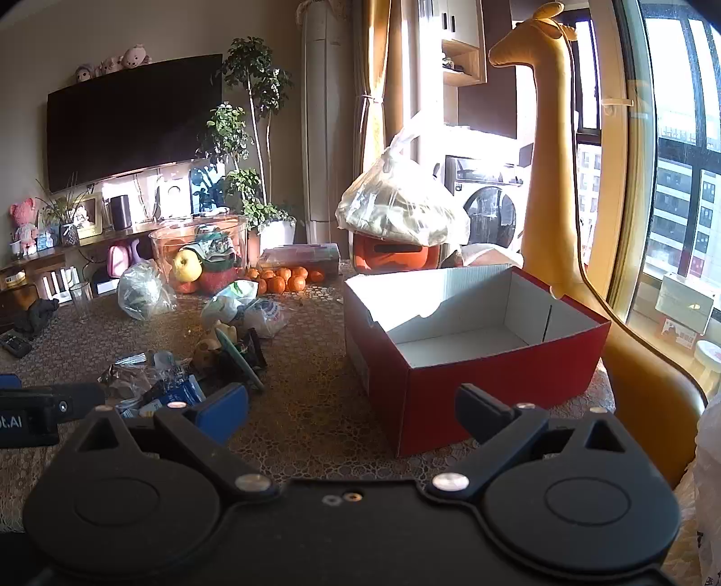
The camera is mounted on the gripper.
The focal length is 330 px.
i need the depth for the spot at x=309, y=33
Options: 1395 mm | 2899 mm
1395 mm

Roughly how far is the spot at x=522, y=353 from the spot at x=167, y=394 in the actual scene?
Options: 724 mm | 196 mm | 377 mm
377 mm

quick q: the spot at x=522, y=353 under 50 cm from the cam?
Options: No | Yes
Yes

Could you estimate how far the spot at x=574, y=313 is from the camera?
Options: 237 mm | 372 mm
372 mm

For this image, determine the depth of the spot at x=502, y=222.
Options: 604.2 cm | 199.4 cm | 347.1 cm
199.4 cm

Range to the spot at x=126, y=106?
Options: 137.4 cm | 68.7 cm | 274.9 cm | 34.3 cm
137.4 cm

